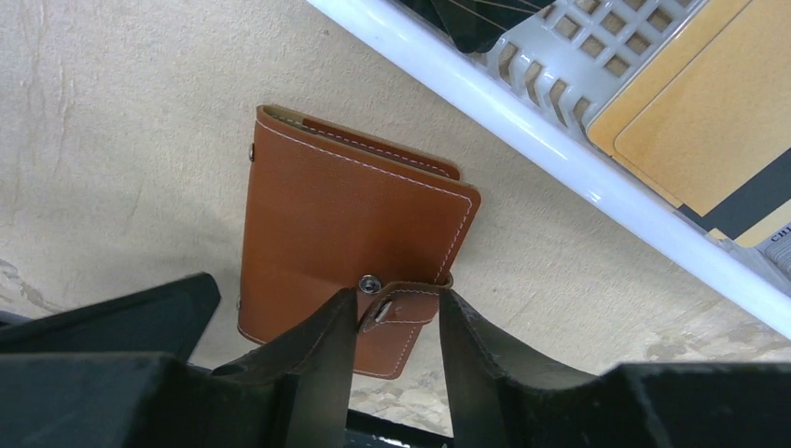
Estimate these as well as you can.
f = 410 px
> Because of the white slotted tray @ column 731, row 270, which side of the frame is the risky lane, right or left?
right
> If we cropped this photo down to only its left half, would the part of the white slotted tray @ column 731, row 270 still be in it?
no
